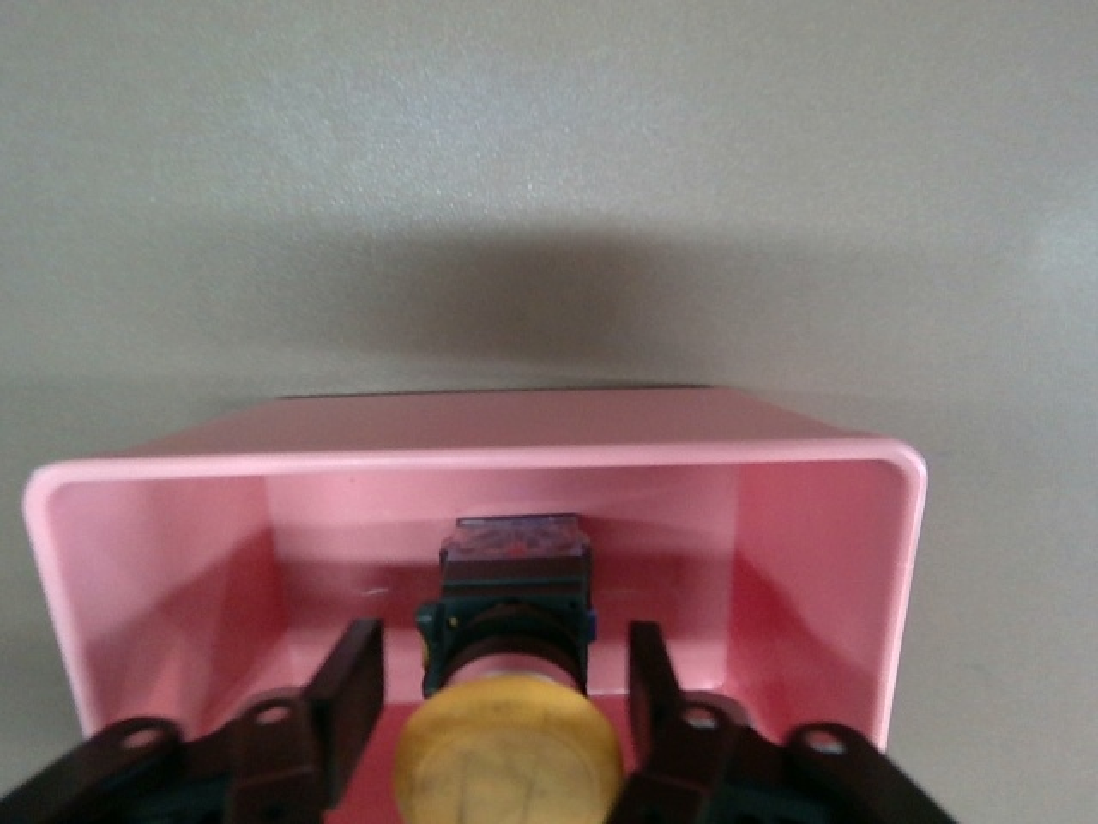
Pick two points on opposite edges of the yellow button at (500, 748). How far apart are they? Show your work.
True size ≈ 3.6 cm
Endpoints: (397, 748), (618, 748)
Apparent size = 618 - 397 = 221 px
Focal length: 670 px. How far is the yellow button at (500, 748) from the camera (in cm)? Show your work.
Depth = focal length × true size / apparent size = 670 × 3.6 / 221 = 10.9 cm
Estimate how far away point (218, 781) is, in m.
0.104
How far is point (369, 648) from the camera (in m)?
0.146
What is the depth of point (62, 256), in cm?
16.0
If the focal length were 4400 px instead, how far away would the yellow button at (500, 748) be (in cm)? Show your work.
Depth = focal length × true size / apparent size = 4400 × 3.6 / 221 = 71.7 cm
